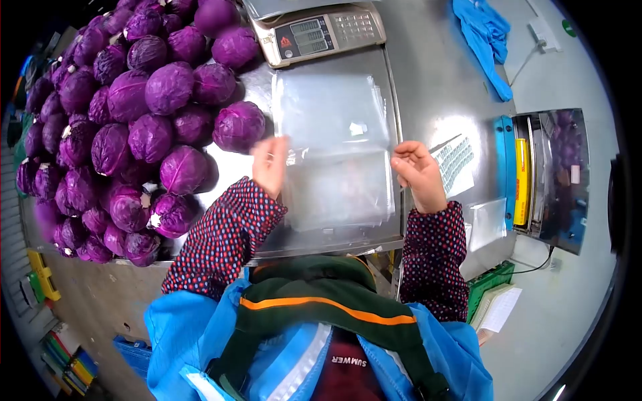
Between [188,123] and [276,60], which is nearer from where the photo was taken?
[188,123]

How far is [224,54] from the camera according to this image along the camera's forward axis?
34.5 centimetres

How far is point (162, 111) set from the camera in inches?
11.41

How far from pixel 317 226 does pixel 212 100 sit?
1.272ft

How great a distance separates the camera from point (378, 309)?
0.237 m

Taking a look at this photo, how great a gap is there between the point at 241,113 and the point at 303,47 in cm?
24.3

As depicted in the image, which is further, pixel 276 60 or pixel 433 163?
pixel 276 60

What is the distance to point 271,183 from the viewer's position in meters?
0.330

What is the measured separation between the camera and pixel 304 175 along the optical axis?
1.565 ft

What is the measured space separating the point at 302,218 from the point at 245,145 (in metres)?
0.218

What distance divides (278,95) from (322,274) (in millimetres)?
414

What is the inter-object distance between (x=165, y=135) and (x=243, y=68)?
0.895 feet

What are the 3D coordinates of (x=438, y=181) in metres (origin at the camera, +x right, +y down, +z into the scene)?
(0.192, -0.037, 0.260)

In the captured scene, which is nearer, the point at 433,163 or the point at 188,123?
the point at 433,163

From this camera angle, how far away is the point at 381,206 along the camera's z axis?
0.509 m

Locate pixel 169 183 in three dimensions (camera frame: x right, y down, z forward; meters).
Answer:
(-0.298, -0.050, 0.362)

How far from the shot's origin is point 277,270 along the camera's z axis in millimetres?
414

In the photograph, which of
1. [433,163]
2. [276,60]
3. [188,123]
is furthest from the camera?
[276,60]

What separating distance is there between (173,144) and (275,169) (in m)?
0.261

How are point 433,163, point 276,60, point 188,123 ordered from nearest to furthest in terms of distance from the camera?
point 433,163 < point 188,123 < point 276,60

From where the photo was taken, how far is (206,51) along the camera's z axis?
1.279ft

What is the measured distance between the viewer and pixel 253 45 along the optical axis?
354 mm

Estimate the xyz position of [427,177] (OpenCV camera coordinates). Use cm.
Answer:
(16.9, -4.1, 25.8)
